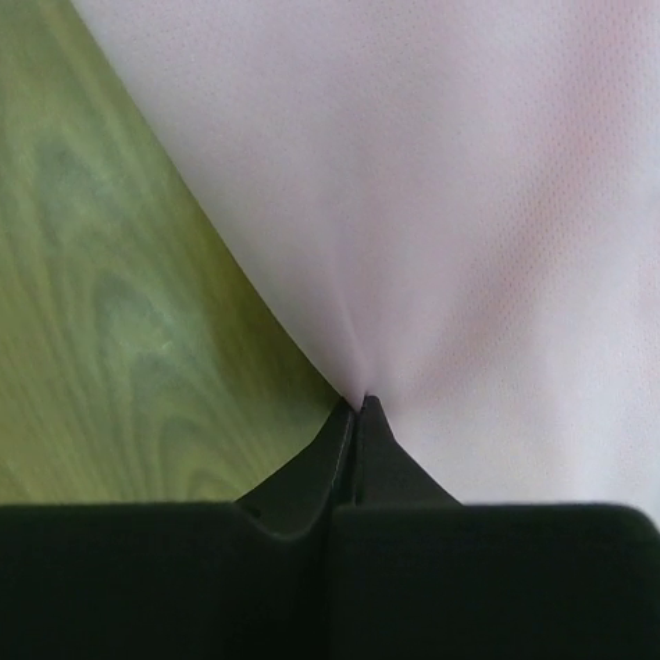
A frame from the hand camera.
What lateral offset separates the pink cloth seen at (530, 221) from the gripper's fingertips in millimeters? A rough figure will do.
right 43 mm

What is the depth gap between the gripper fingertips and the pink cloth seen at (530, 221), along the approach direction only in millimeters? A rough figure will do.
26 mm

